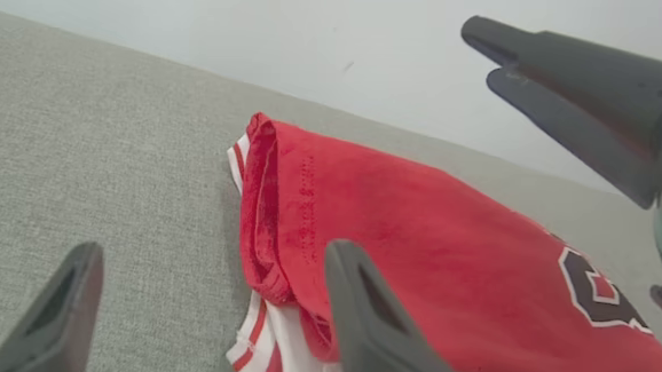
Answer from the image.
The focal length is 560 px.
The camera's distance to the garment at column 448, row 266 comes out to 27 cm.
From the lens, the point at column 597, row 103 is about 20 cm away.
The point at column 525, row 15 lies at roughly 68 cm from the camera.
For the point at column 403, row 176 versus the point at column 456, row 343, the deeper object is the point at column 403, row 176.
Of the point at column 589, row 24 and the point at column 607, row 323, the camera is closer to the point at column 607, row 323.
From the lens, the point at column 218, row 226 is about 27 cm away.
